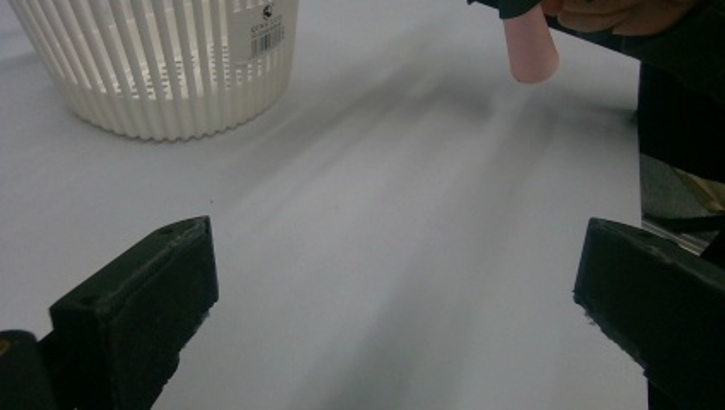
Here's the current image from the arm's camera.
(1) Can you tell how far the basket at (161,70) is from the camera? Reply in plain English.
Solution: In this image, the depth of the basket at (161,70) is roughly 0.18 m.
(2) Give the depth of the spot at pixel (611,55) relative to the camera. Reply in plain English.
Solution: The scene depth at the spot at pixel (611,55) is 0.46 m.
(3) Could you tell me how far apart the spot at pixel (235,169) and the basket at (161,70) really are? Reply in plain English.
Solution: The vector from the spot at pixel (235,169) to the basket at (161,70) has a length of 0.06 m.
(4) Need the farther of the spot at pixel (662,46) and the spot at pixel (235,169) from the camera. Reply in plain English.
Solution: When the spot at pixel (662,46) and the spot at pixel (235,169) are compared by camera distance, the farther is the spot at pixel (662,46).
(5) Looking at this photo, what's the depth of the spot at pixel (626,21)? Reply in plain English.
Solution: From where the picture was taken, the spot at pixel (626,21) is about 0.27 m away.
